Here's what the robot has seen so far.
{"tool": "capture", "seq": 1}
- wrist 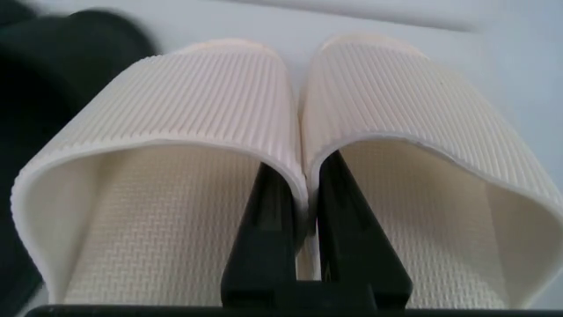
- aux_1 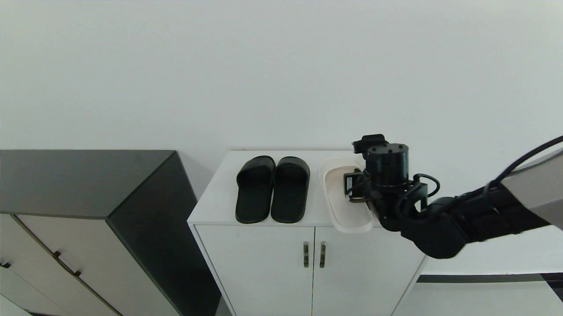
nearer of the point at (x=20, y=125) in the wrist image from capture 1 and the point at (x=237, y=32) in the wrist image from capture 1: the point at (x=20, y=125) in the wrist image from capture 1
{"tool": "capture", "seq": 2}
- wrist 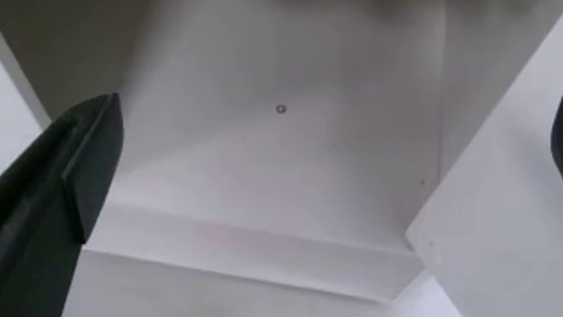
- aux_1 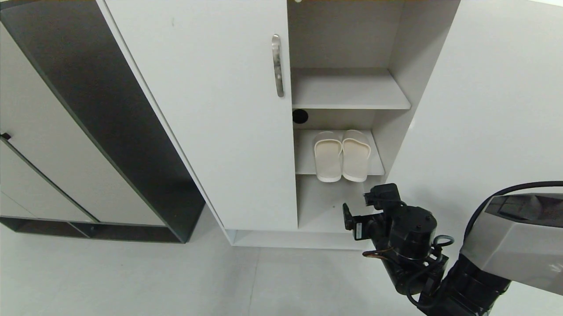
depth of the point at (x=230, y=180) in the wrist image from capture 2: 19 inches
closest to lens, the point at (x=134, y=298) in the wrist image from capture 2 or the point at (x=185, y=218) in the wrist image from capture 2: the point at (x=185, y=218) in the wrist image from capture 2
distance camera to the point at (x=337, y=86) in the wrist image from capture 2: 21 inches
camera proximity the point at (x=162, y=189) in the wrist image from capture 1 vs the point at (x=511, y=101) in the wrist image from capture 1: the point at (x=162, y=189) in the wrist image from capture 1
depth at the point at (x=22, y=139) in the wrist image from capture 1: 9 inches
